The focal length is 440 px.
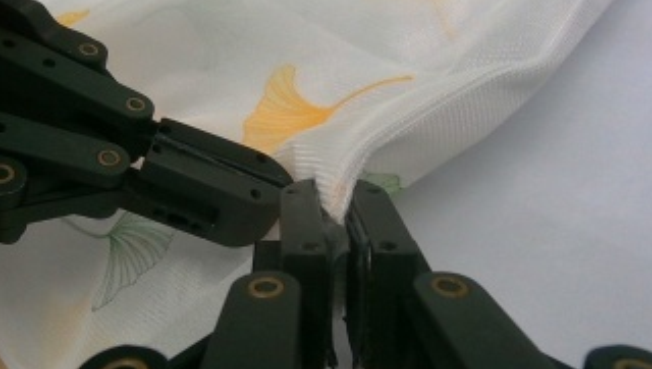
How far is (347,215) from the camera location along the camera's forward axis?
0.096 metres

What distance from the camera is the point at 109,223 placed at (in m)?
0.167

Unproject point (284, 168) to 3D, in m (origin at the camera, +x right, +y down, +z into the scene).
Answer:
(-0.011, -0.004, 0.117)

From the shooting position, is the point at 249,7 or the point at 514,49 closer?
the point at 514,49

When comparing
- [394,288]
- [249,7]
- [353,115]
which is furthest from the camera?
[249,7]

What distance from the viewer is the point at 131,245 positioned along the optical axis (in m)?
0.160

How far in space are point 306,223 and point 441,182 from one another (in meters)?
0.078

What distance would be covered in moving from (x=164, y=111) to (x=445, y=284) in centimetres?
14.8

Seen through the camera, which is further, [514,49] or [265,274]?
[514,49]

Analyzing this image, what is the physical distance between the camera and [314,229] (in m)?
0.085

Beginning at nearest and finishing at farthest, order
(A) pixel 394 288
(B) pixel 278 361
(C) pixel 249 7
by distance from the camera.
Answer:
(B) pixel 278 361
(A) pixel 394 288
(C) pixel 249 7

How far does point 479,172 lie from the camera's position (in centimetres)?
15.3

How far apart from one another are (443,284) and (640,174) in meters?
0.104

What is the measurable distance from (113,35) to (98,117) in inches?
3.98

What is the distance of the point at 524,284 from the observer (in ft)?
0.445

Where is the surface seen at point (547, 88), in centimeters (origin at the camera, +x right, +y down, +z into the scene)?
(7.6, -3.3, 16.0)

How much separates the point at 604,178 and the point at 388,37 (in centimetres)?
8.6

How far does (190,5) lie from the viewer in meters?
0.194

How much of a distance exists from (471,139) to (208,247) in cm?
8.9

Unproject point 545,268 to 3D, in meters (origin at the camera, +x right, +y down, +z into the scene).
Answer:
(0.065, 0.025, 0.136)

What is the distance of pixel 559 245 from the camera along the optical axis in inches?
5.43

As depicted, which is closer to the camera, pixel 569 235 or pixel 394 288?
pixel 394 288

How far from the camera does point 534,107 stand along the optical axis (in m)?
0.158
